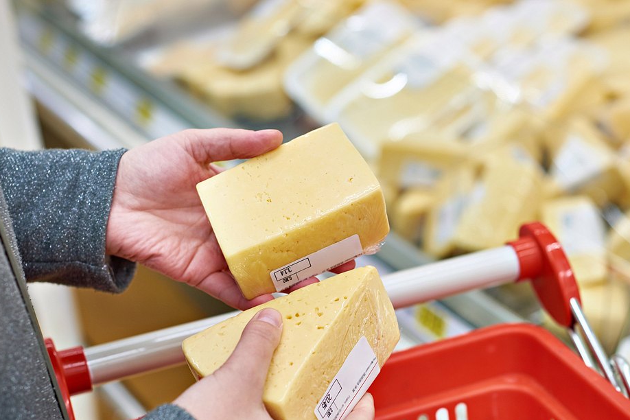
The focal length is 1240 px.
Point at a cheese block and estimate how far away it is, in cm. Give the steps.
Location: (307, 341)
Opposite edges: (197, 377), (390, 305)
Apparent size = √((390 - 197)² + (377 - 305)²) = 206 px
Physical size ≈ 13.0 cm
Depth = focal length × physical size / apparent size = 1240 × 13.0 / 206 = 78.3 cm
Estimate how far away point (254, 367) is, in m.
0.720
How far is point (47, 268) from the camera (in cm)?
87.9
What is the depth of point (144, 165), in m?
0.894
